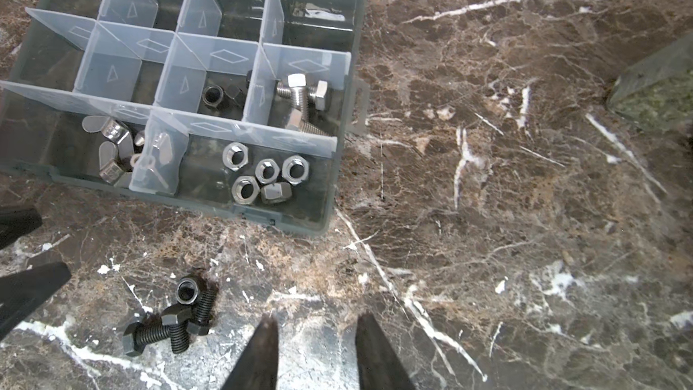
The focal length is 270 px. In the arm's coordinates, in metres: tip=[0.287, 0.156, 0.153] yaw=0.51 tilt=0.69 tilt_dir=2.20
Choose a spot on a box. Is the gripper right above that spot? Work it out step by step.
Box: pixel (291, 225)
Going straight down, the gripper lands at: (331, 276)
Offset right in the image ≈ -0.026 m
Offset up in the image ≈ 0.037 m
Image right, in the arm's axes = (cos(yaw), sin(yaw)) = (cos(0.51), sin(0.51)) = (0.873, 0.488)
Image up, in the arm's axes = (-sin(yaw), cos(yaw)) = (-0.488, 0.873)
Move = offset right · image right + offset up · image up = -0.026 · (0.873, 0.488) + 0.037 · (-0.488, 0.873) = (-0.041, 0.020) m
Target = tip + move = (0.287, 0.156) + (-0.041, 0.020) = (0.246, 0.176) m
Length of the move = √((-0.041)² + 0.020²) = 0.046 m
Lined up (within 0.02 m)? 0.046 ≥ 0.02, so no
